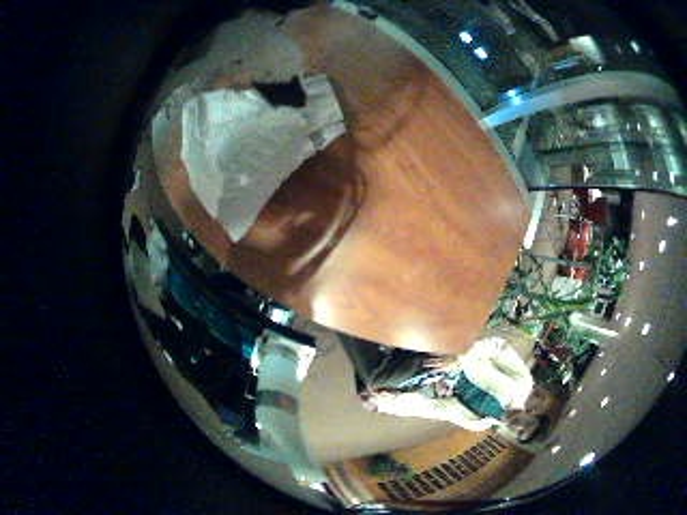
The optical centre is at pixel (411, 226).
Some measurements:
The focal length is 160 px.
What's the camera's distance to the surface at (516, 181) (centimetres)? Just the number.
96
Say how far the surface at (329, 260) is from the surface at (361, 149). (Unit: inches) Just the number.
8
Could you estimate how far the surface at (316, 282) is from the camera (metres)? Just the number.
0.24
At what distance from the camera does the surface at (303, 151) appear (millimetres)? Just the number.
180
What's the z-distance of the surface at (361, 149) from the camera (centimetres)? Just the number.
26
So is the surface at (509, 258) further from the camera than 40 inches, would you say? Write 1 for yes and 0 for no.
0
